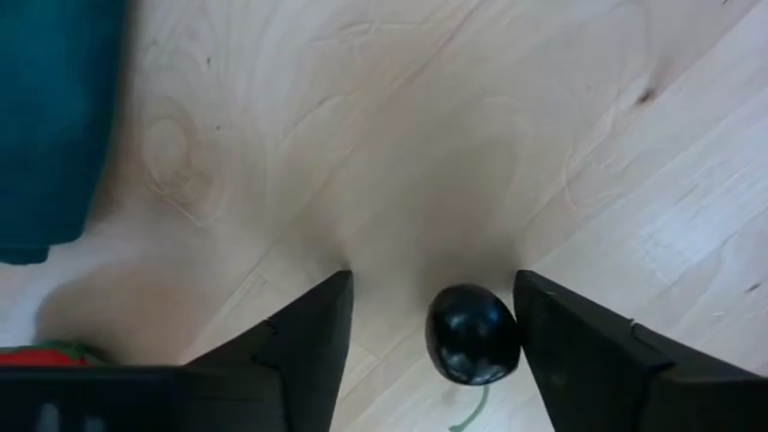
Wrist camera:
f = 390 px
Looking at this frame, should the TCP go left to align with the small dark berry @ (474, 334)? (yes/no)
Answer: no
